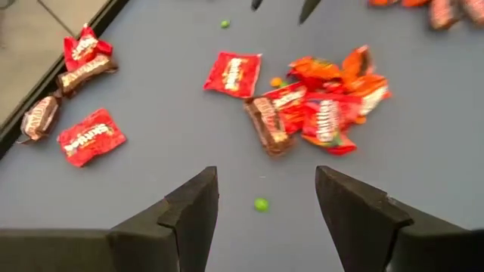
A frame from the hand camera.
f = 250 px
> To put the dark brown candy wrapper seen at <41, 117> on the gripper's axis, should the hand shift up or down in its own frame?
down
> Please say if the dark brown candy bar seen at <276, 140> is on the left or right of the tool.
right
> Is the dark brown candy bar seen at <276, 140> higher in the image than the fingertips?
yes
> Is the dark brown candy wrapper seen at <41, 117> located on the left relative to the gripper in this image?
yes
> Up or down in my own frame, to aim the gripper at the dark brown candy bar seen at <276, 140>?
down
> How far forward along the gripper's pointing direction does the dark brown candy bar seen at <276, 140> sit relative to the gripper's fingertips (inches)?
~7.3 inches
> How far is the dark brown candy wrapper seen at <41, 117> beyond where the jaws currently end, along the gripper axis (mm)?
~243 millimeters
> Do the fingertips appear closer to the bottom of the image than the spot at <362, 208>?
no
